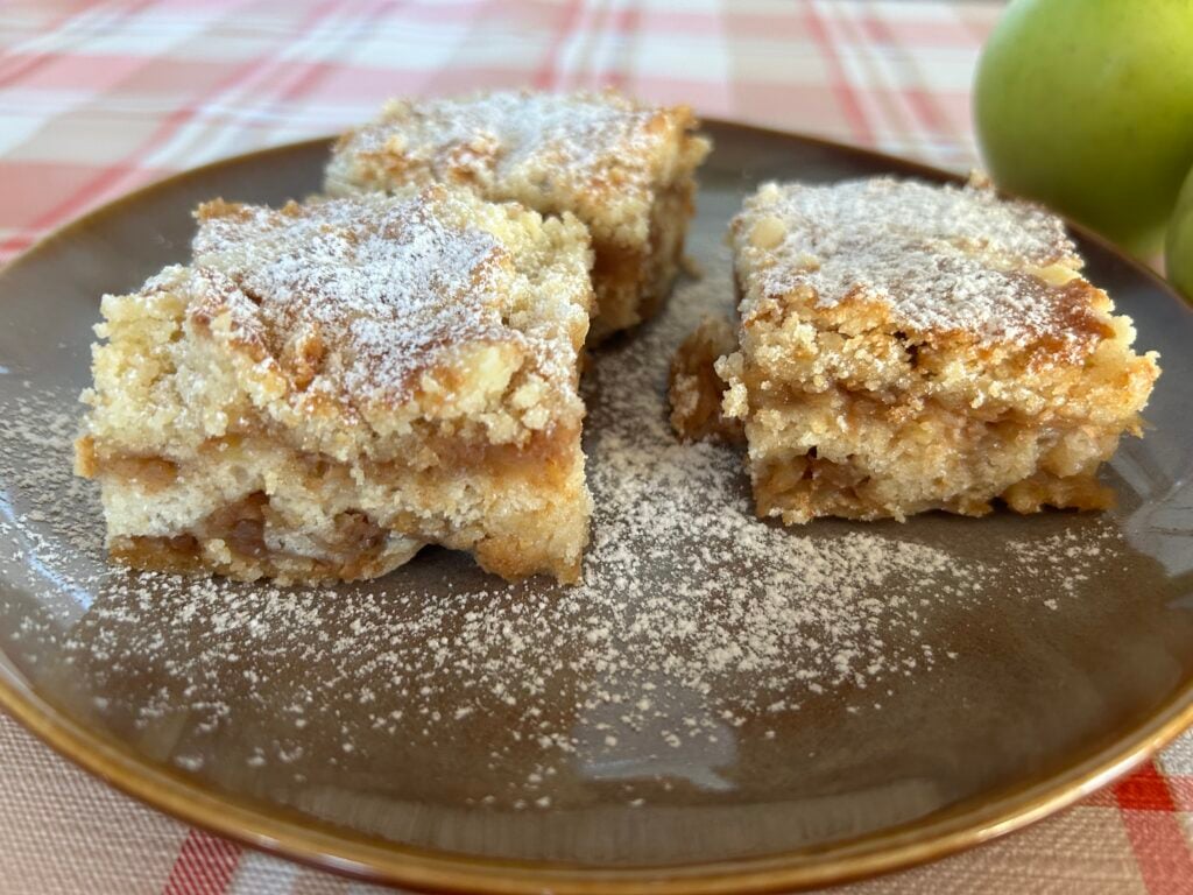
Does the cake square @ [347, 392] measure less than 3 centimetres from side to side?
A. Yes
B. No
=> B
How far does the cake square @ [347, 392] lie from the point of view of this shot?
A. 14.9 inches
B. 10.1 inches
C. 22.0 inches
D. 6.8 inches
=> D
